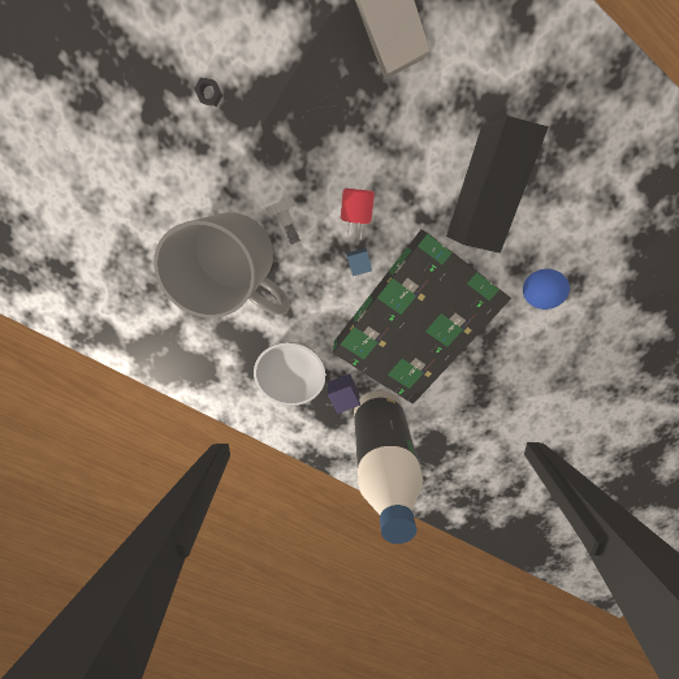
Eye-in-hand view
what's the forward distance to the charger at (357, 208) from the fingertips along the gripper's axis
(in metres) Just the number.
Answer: 0.248
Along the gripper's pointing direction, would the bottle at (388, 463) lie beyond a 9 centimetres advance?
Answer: Yes
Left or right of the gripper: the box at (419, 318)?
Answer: right
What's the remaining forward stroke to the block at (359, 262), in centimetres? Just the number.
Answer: 26.2
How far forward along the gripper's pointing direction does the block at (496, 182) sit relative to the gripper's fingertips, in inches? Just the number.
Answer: 9.1
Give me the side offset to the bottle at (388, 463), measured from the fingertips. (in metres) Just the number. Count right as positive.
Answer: 0.031
